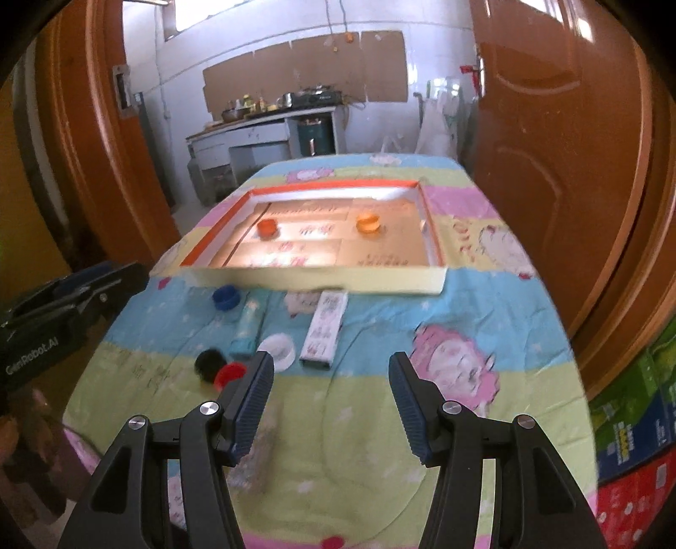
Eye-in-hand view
Depth check: which is nearer the camera, the spot at pixel x=307, y=360 or the spot at pixel x=226, y=406?

The spot at pixel x=226, y=406

How far from the camera would you say the spot at pixel x=301, y=80 is?

161.1 centimetres

Give me the depth of the spot at pixel x=283, y=452.

15.1 centimetres

distance the spot at pixel x=410, y=252 and the spot at pixel x=307, y=360

17.5 centimetres

How much distance separates the camera from the spot at pixel x=164, y=152?

215.0 centimetres

How much distance separates the camera from the spot at pixel x=557, y=302?

46.1 centimetres

the depth at the spot at pixel x=410, y=252?

29.2 centimetres

